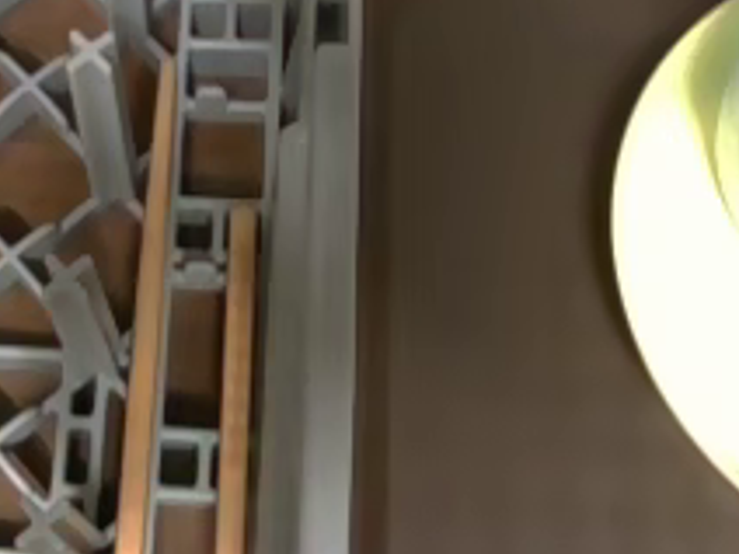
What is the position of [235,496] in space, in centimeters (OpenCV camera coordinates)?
(-3.6, 5.8, 29.7)

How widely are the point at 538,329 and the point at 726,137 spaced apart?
0.078m

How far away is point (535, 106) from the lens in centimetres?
36.4

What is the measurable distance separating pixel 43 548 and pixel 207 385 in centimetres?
6.6

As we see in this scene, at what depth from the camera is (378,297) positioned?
336 mm

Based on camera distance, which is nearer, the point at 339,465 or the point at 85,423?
the point at 339,465

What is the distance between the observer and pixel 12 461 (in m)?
0.293

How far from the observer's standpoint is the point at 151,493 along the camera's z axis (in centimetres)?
29.2

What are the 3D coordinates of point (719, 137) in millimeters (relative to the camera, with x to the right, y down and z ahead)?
(98, -40, 359)

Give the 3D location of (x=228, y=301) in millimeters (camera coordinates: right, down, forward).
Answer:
(-41, 7, 322)

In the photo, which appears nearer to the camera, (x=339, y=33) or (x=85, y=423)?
(x=339, y=33)

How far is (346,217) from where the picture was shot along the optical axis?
237mm

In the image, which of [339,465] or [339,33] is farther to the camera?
[339,33]

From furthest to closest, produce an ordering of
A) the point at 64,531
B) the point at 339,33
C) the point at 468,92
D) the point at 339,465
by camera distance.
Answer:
1. the point at 468,92
2. the point at 64,531
3. the point at 339,33
4. the point at 339,465

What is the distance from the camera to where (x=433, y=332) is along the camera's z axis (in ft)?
1.102

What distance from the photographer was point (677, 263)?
34.8cm

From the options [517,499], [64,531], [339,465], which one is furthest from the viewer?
[517,499]

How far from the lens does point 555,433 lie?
0.332 m

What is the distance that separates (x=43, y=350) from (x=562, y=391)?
0.480ft

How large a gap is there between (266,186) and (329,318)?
0.361 ft

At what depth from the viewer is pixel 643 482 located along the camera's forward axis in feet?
1.084

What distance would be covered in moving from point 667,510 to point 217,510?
0.401ft

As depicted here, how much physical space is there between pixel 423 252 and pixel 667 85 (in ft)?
0.289
